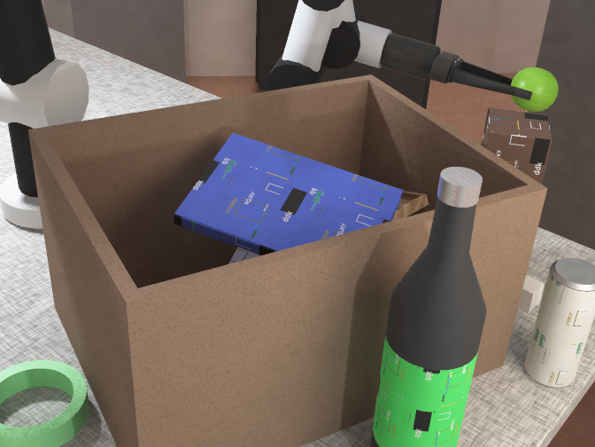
Operator: Out of the book seen at (281, 199) and the bottle seen at (433, 328), which one is the farther away?
1) the book 2) the bottle
Robot: 1)
Operator: Tell me the depth offset from the spot at pixel (227, 364) to the can seen at (564, 321).
1) 7.8 cm 2) 13.3 cm 3) 4.6 cm
Robot: 2)
Operator: Answer this for the image: the spot at pixel (457, 198) closer to the camera than the spot at pixel (475, 370)?
1) No 2) Yes
Robot: 2)
